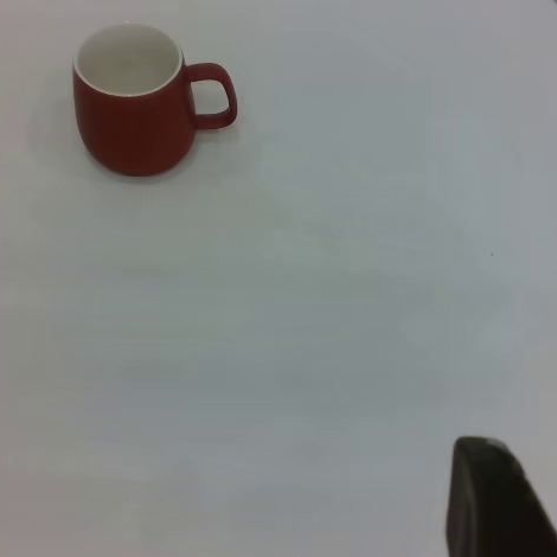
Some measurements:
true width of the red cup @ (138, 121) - 4 inches
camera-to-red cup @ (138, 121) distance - 21 inches
